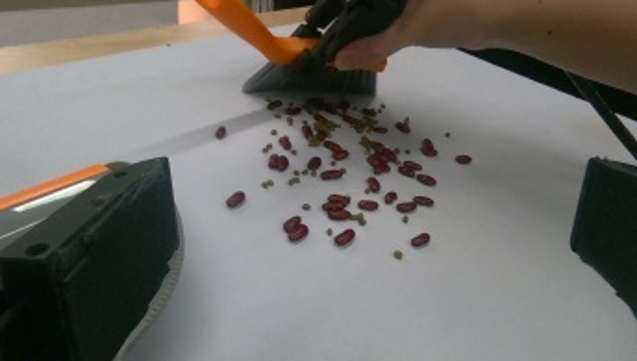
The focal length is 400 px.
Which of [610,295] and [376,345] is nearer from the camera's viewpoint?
[376,345]

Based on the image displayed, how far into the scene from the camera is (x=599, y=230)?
0.272ft

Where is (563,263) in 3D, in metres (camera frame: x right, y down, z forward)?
(0.175, 0.059, 0.281)

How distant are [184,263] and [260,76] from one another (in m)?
0.22

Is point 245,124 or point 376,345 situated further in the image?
point 245,124

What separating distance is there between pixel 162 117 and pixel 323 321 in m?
0.22

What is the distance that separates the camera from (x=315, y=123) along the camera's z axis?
371mm

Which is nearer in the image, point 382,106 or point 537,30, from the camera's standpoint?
point 537,30

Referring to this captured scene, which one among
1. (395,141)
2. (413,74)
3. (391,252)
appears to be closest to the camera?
(391,252)

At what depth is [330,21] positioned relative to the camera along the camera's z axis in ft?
1.14

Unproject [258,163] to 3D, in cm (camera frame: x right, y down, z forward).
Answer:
(-4.6, -1.3, 31.3)

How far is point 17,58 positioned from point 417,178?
1.354 ft

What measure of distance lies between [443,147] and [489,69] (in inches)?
11.00

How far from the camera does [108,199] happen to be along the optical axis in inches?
2.83

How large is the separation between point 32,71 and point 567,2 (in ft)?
1.47

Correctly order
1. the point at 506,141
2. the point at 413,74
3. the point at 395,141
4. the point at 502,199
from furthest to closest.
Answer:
the point at 413,74, the point at 506,141, the point at 395,141, the point at 502,199

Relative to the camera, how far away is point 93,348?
0.06 meters

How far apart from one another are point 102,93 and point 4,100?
69 mm

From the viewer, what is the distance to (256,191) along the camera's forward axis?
0.29 metres

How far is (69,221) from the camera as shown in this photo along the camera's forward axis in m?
0.07

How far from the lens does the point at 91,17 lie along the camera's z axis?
1467 millimetres

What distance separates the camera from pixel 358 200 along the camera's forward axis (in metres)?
0.30

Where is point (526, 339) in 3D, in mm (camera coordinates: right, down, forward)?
(119, 90, 227)
